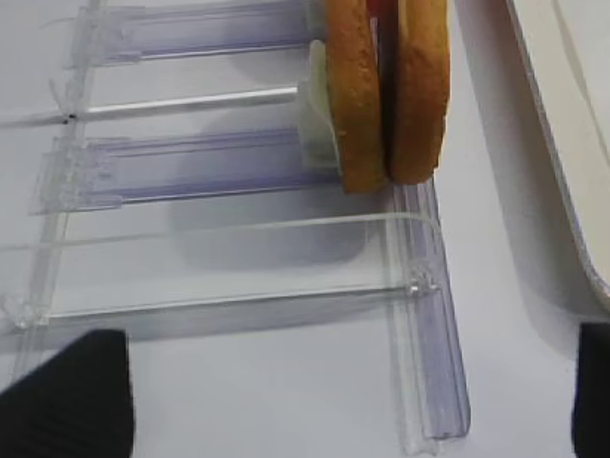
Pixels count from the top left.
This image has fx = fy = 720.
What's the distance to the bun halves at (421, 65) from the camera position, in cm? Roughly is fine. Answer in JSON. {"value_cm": 26}
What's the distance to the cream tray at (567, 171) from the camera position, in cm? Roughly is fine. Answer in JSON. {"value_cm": 33}
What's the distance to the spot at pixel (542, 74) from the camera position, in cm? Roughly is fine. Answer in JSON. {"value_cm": 37}
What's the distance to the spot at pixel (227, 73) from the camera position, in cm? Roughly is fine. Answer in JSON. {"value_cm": 39}
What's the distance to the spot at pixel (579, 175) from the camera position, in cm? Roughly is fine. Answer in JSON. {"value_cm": 33}
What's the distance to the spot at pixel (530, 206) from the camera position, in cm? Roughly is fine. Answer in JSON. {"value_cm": 33}
